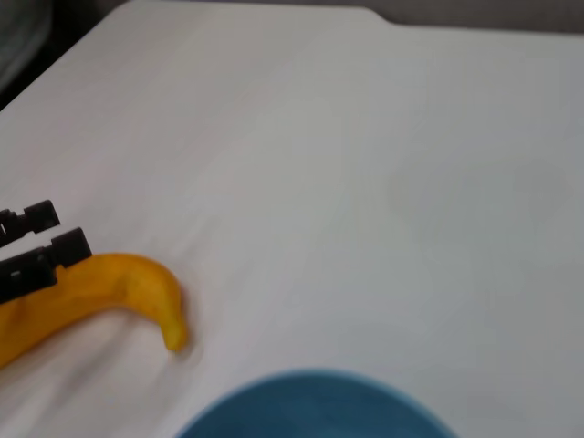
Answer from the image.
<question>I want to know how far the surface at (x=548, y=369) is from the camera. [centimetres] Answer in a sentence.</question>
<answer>The surface at (x=548, y=369) is at a depth of 26.1 cm.</answer>
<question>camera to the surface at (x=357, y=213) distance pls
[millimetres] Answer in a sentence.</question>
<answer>The distance from the camera to the surface at (x=357, y=213) is 368 mm.</answer>
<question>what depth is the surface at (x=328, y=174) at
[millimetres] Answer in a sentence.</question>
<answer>The surface at (x=328, y=174) lies at roughly 403 mm from the camera.</answer>
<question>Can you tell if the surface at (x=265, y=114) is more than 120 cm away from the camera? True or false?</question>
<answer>False.</answer>
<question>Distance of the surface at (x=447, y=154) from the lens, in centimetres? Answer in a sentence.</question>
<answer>The surface at (x=447, y=154) has a depth from the camera of 37.6 cm.</answer>
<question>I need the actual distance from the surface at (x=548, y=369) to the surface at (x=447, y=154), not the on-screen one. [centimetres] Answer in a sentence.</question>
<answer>From the surface at (x=548, y=369) to the surface at (x=447, y=154) it is 16.3 cm.</answer>
